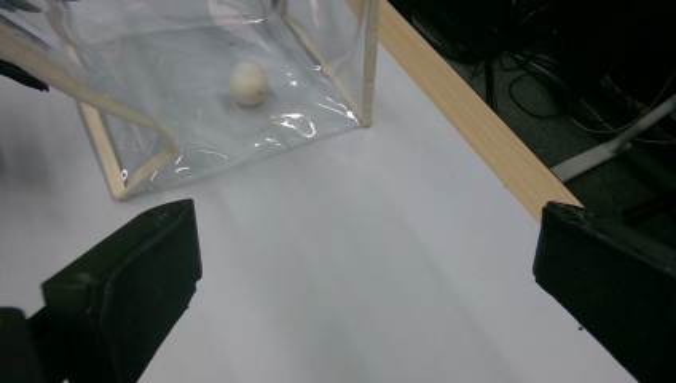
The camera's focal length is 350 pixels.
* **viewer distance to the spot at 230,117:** 13 inches
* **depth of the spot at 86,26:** 15 inches
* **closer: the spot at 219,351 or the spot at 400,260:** The spot at 219,351
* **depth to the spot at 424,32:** 61 inches
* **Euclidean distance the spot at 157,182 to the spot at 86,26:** 9 inches
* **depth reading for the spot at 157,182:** 11 inches
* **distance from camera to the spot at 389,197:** 13 inches
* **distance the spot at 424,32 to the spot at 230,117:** 57 inches
